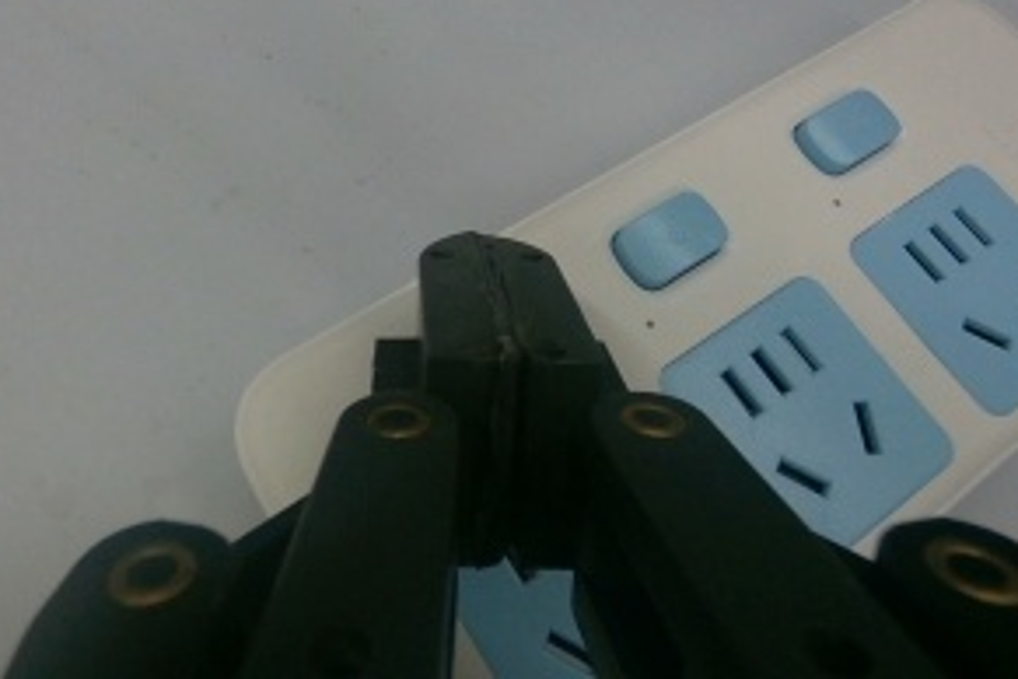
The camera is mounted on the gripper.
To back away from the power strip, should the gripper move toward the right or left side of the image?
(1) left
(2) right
(1) left
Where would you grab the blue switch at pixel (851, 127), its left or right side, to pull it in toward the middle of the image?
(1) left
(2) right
(1) left
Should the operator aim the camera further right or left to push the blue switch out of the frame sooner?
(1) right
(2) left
(2) left
